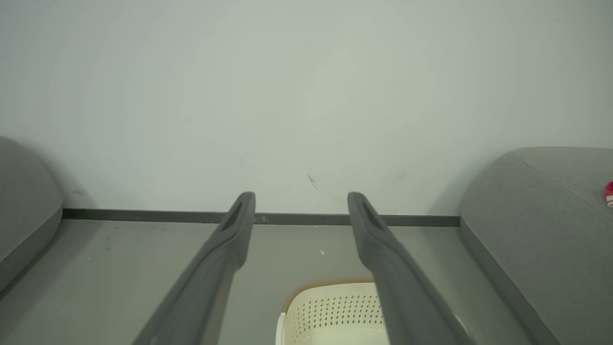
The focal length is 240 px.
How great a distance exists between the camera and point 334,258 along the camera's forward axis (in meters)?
0.657

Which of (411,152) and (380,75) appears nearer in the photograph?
(380,75)

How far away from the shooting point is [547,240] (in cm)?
42.0

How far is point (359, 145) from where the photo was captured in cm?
62.2

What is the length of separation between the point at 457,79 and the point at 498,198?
29.5 centimetres

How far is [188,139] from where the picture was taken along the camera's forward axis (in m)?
0.614

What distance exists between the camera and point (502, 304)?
1.783ft

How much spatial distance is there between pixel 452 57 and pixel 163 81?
2.128ft

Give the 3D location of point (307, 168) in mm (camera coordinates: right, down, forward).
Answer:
(2, 5, 661)

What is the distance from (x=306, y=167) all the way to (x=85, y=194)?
2.347ft

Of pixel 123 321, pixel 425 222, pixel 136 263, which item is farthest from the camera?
pixel 425 222

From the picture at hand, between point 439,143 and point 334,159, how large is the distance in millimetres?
279

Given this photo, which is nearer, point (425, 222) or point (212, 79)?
point (212, 79)

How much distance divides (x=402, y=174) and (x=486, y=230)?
0.792ft

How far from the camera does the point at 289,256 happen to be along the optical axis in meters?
0.655

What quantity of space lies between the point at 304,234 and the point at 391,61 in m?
0.527

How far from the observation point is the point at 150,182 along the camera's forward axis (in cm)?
69.0

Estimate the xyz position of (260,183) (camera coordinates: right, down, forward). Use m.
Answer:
(-0.137, 0.051, 0.693)

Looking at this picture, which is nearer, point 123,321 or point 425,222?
point 123,321

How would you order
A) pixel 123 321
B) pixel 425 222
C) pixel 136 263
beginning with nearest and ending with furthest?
pixel 123 321 < pixel 136 263 < pixel 425 222

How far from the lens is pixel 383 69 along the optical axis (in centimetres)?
51.6

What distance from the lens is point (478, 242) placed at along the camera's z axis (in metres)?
0.606

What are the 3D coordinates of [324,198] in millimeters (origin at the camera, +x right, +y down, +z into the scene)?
(53, 98, 721)
